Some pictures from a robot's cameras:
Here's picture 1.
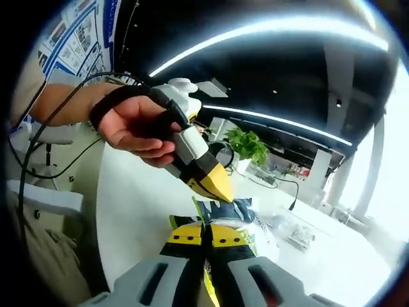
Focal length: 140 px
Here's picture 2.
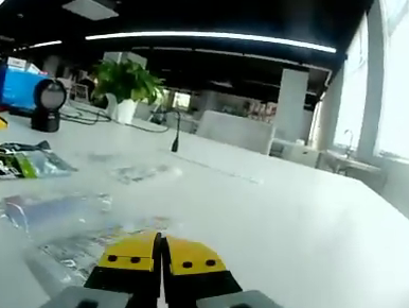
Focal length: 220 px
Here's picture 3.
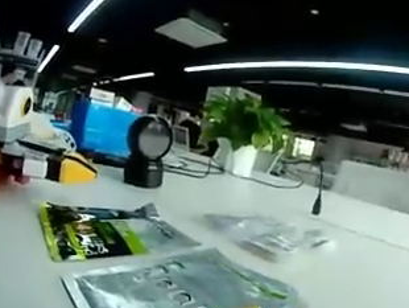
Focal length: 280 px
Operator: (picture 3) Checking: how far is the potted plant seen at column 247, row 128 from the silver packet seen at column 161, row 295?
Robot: 0.871 m.
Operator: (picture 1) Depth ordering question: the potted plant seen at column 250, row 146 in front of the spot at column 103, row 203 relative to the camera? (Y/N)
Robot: N.
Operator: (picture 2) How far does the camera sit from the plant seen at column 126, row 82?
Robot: 0.947 m.
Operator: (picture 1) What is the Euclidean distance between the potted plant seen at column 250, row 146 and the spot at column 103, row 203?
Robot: 0.887 m.
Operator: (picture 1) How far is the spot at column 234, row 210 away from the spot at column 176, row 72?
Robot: 4.974 m.
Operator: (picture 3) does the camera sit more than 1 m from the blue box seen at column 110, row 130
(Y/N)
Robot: N.
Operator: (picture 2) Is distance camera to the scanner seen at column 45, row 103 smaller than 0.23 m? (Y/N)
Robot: N.
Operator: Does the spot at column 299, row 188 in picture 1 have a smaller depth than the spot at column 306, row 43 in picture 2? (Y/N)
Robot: Y.
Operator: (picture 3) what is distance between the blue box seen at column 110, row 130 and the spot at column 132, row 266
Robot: 0.689 m.
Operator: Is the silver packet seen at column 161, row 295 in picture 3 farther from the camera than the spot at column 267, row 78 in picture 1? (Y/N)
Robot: N.
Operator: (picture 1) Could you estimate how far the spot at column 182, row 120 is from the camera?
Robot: 0.145 m.
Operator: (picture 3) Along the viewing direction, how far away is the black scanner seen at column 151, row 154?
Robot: 0.534 m.
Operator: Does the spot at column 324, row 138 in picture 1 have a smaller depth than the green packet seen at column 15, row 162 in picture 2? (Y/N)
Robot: N.
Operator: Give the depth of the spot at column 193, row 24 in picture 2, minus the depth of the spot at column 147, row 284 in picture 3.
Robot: 3.561 m.
